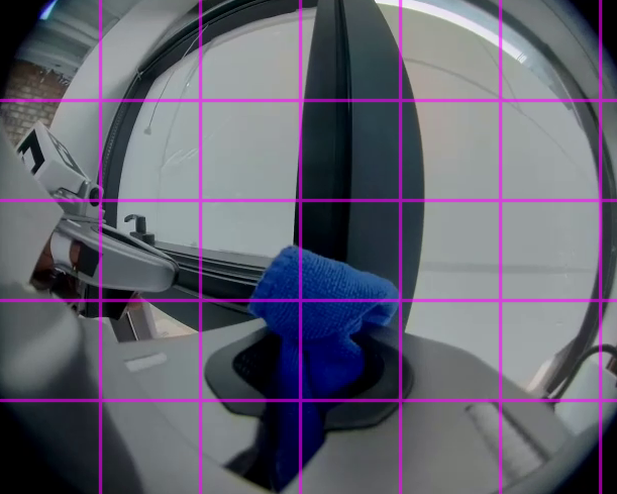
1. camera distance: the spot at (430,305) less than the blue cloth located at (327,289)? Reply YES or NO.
NO
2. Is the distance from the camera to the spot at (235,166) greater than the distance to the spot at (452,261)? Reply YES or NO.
YES
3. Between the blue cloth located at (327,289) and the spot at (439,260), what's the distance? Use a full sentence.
The segment joining the blue cloth located at (327,289) and the spot at (439,260) has a length of 22.2 centimeters.
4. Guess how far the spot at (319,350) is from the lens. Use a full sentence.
Measured from the camera, the spot at (319,350) is 7.1 centimeters away.
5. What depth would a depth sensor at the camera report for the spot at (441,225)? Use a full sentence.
The estimated depth of the spot at (441,225) from the camera is 18.0 centimeters.
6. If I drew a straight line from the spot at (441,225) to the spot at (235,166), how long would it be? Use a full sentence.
In the real scene, the spot at (441,225) and the spot at (235,166) are separated by 34.3 centimeters, point to point.
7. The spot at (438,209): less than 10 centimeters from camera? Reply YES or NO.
NO
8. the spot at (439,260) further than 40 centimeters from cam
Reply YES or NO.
NO
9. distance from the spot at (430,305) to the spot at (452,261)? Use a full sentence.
From the spot at (430,305) to the spot at (452,261) it is 7.9 centimeters.
